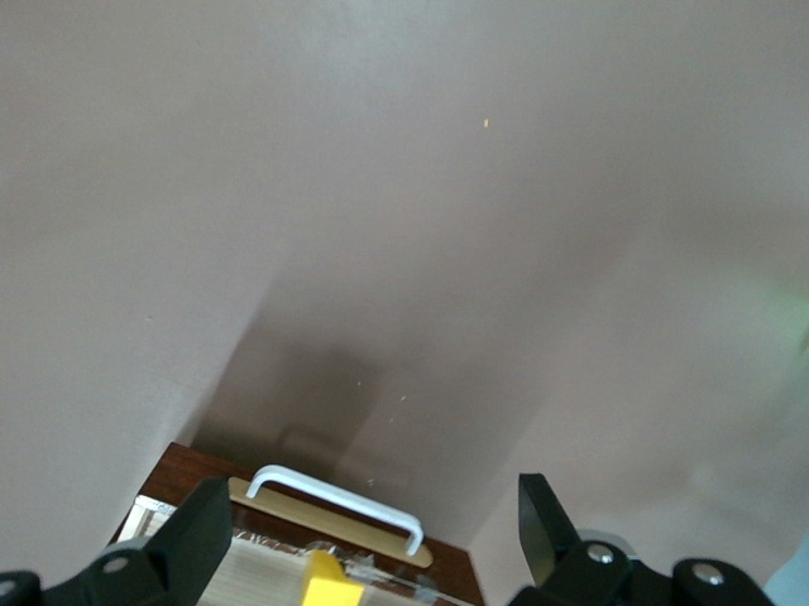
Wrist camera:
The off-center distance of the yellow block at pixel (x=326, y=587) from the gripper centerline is 5.8 centimeters left.
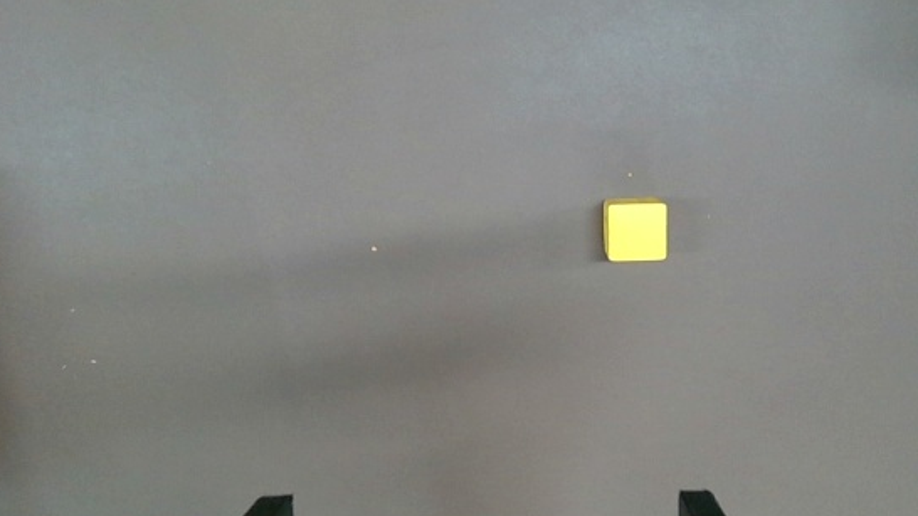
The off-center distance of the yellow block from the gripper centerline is 10.4 centimeters right.
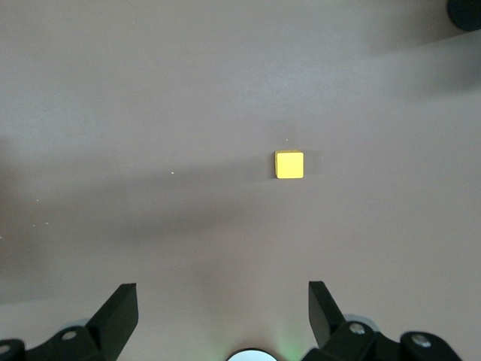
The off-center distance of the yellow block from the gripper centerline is 10.4 centimeters right.
